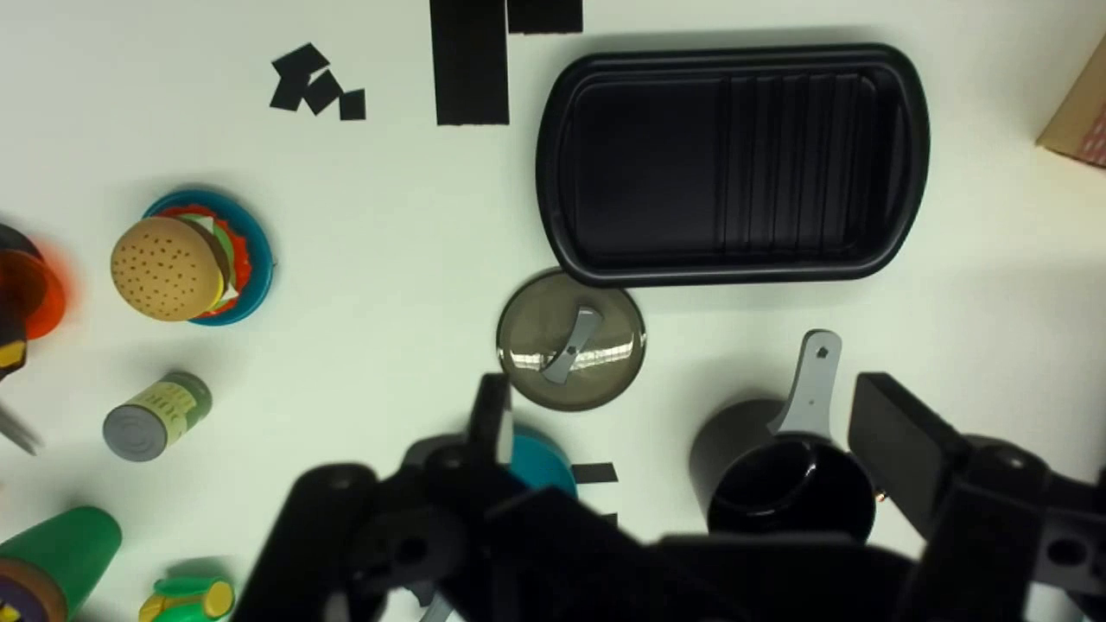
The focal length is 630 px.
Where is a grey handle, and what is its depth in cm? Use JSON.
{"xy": [585, 325], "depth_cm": 46.9}
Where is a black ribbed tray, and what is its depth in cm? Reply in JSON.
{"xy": [735, 158], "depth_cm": 43.5}
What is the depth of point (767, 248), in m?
0.455
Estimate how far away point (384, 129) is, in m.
0.437
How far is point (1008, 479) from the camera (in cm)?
10.8
